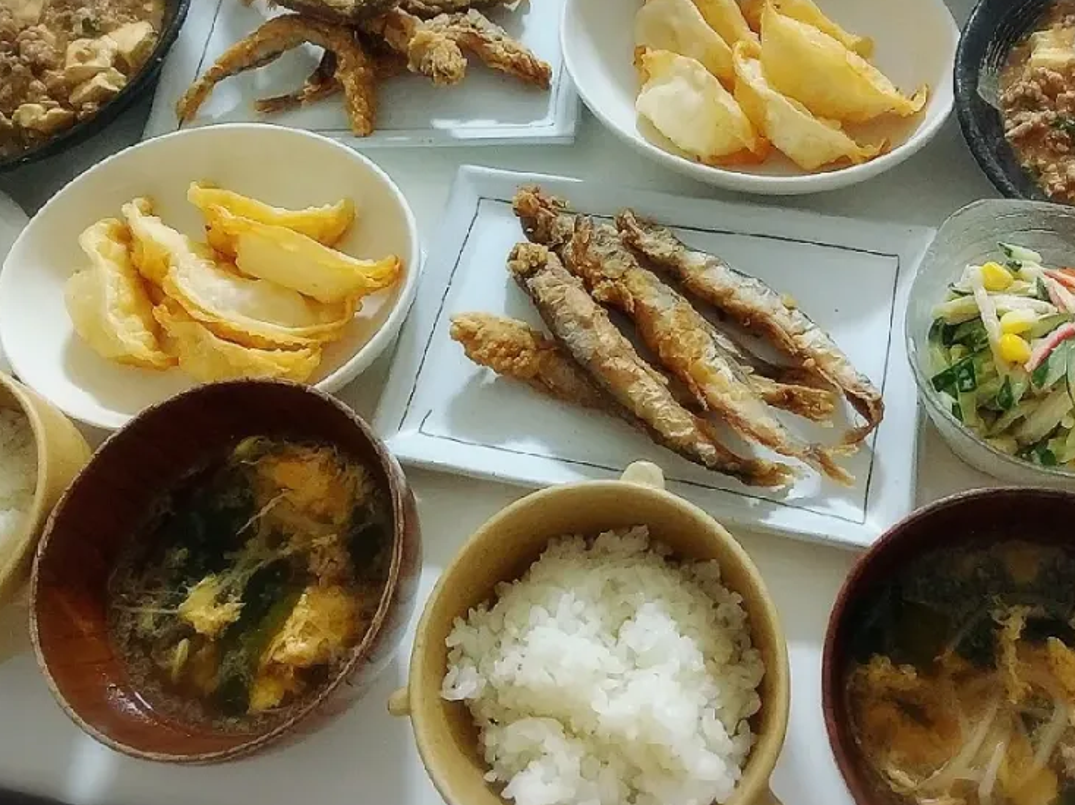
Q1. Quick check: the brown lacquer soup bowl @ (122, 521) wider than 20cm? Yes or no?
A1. No.

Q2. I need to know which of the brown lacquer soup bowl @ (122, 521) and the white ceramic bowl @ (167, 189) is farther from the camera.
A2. The white ceramic bowl.

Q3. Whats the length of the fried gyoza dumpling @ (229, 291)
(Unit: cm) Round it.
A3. 9cm.

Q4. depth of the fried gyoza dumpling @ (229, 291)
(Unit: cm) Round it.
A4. 55cm.

